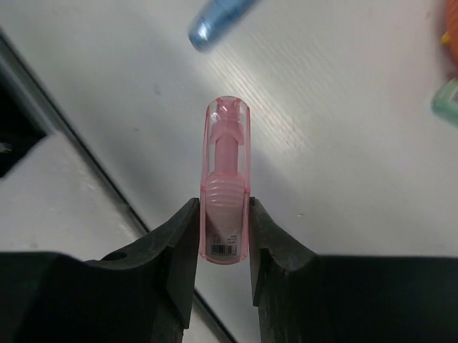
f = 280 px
The longest measurement of the pink marker located at (x=225, y=185) is around 0.083m.
Side to side, the width of the pink marker located at (x=225, y=185) is about 0.025m.
The real-world distance between the pink marker located at (x=225, y=185) and the light-blue marker located at (x=218, y=14) is approximately 0.158m.
Comparing the light-blue marker located at (x=218, y=14) and the pink marker located at (x=225, y=185), the more distant object is the light-blue marker.
